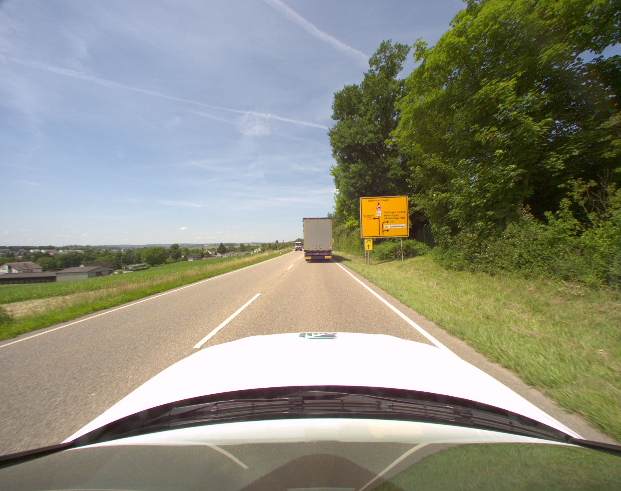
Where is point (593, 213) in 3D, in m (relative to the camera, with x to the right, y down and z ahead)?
(7.25, -0.78, 6.05)

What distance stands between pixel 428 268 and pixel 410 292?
19.9 ft

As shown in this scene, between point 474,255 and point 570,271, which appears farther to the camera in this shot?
point 474,255

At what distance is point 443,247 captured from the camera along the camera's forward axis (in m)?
12.2

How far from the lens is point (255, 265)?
21153mm

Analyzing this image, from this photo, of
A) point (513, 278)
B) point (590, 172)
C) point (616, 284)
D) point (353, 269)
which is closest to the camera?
point (616, 284)

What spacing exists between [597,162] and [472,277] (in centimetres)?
623

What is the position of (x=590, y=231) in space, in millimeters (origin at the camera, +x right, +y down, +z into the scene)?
(6839, -310, 5755)

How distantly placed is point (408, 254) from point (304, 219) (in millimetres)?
8904

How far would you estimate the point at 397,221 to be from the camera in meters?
17.3

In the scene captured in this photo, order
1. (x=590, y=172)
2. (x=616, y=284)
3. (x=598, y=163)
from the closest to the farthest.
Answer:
(x=616, y=284) → (x=598, y=163) → (x=590, y=172)

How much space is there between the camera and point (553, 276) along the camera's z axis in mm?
6697

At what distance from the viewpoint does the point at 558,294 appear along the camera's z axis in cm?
580

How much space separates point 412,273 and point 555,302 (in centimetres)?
594

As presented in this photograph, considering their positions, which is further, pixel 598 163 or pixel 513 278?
pixel 598 163

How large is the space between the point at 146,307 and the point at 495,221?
12915 millimetres

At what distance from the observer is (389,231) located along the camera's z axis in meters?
17.3

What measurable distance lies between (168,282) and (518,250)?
1482cm

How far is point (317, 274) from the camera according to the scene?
12.2 metres

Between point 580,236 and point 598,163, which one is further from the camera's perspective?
point 598,163

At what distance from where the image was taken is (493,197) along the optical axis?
8.82 metres

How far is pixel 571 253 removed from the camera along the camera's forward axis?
21.4 feet

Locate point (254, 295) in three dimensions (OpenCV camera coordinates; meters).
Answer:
(-1.89, 1.58, 7.24)
